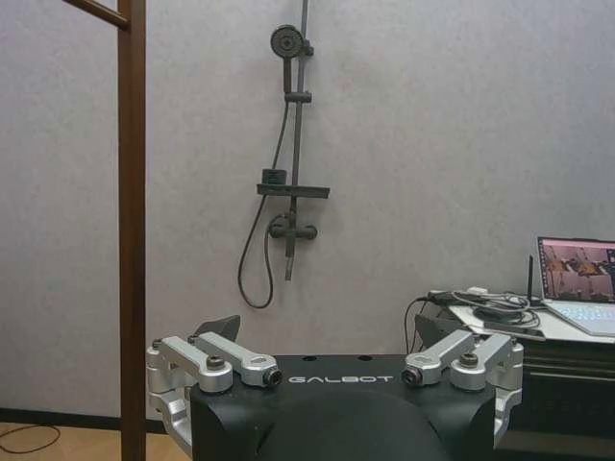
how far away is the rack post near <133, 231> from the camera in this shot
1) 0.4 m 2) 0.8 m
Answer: 2
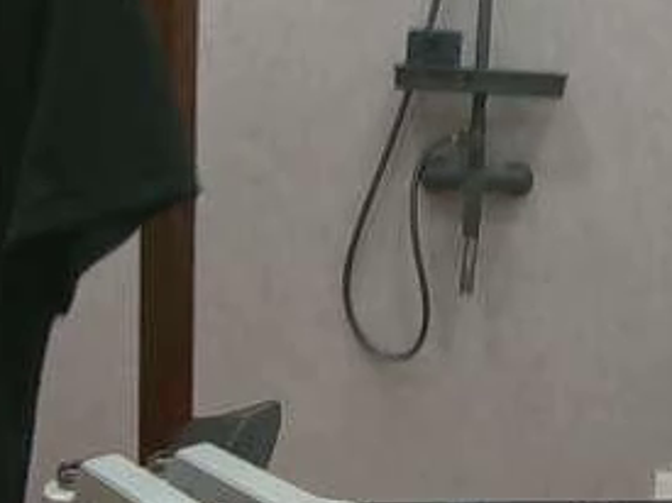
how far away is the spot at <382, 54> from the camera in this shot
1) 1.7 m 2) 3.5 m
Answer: 1
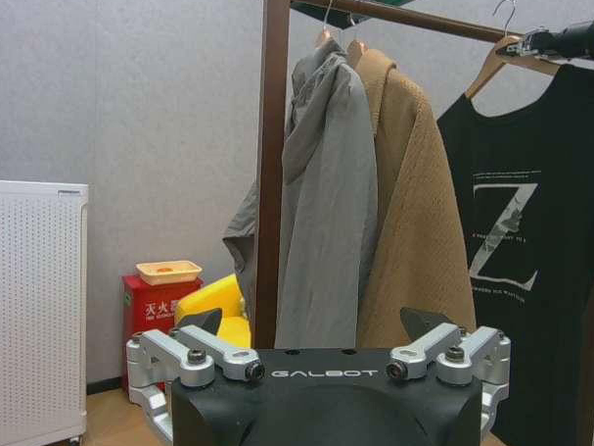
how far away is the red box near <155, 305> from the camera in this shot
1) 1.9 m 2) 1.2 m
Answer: 1
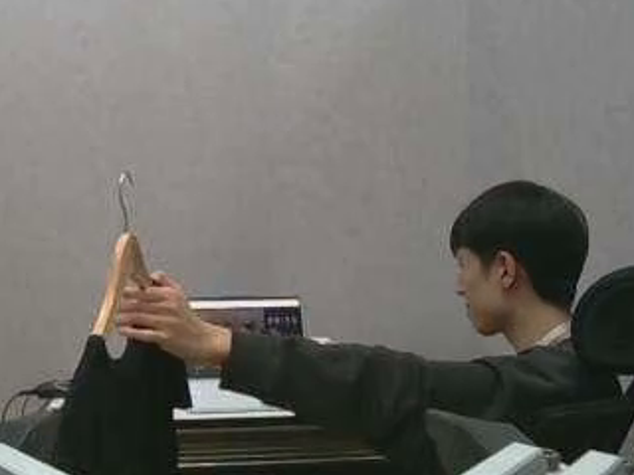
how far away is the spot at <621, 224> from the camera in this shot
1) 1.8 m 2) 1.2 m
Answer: 1
